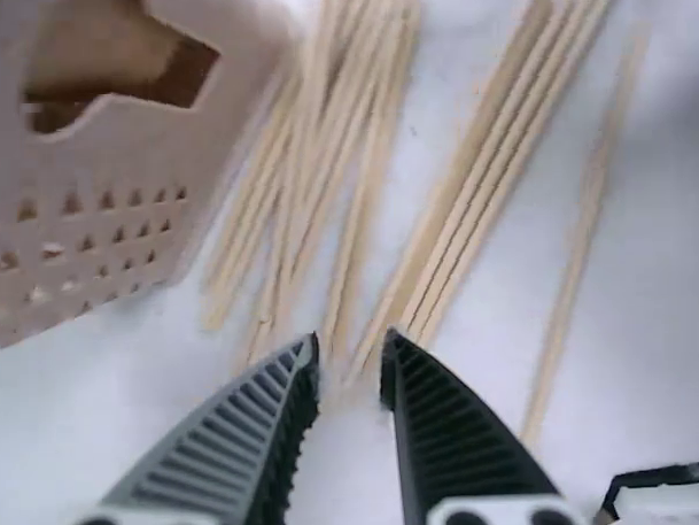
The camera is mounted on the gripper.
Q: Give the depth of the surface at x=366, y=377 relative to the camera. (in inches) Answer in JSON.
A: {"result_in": 9.6}
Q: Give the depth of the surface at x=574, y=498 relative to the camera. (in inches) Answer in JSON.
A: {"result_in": 9.0}
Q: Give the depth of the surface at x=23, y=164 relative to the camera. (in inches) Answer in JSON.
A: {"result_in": 5.3}
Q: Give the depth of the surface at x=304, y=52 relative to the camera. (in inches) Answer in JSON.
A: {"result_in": 9.0}
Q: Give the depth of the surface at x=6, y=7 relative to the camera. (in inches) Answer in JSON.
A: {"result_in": 4.1}
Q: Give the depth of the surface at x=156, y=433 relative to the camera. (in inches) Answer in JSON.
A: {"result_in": 11.0}
